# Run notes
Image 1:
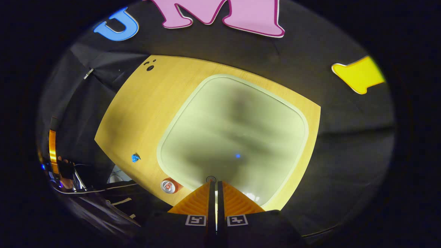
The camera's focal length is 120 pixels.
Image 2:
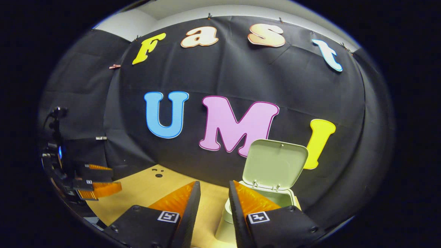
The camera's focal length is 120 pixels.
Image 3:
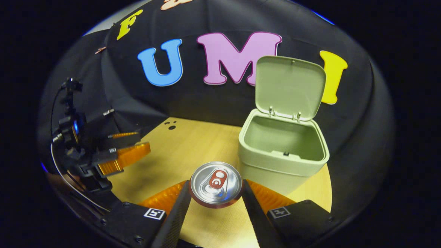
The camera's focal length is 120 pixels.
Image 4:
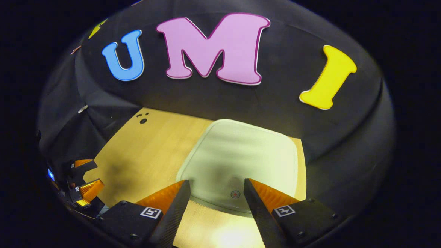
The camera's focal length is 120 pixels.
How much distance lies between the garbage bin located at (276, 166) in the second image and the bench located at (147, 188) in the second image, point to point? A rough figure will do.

roughly 691 mm

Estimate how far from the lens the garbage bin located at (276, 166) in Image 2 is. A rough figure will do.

roughly 317 mm

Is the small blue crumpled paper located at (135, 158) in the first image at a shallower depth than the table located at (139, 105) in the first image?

yes

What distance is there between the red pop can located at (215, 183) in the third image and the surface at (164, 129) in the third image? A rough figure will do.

roughly 787 mm

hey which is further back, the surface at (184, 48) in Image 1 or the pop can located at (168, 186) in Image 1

the surface at (184, 48) in Image 1

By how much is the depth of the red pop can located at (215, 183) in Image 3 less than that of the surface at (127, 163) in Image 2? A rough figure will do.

662 mm

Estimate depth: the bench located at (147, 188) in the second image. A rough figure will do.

roughly 524 mm

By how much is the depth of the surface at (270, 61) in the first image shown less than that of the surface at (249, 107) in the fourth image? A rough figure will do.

156 mm

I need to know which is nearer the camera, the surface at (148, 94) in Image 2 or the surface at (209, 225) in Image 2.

the surface at (209, 225) in Image 2

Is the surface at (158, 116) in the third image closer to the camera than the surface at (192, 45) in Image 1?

no

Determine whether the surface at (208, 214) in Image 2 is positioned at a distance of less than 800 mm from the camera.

yes

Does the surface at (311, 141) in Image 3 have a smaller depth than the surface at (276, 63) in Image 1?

yes

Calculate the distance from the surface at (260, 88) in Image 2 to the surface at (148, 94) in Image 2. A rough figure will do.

roughly 607 mm

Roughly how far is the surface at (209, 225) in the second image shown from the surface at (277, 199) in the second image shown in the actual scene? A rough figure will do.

roughly 316 mm

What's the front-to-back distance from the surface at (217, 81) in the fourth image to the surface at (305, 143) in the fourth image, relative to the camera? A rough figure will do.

roughly 161 mm

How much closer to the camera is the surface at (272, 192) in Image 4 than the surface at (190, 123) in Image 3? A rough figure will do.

747 mm

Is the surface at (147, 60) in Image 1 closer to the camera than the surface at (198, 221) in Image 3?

no

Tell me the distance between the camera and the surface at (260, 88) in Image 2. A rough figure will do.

roughly 482 mm

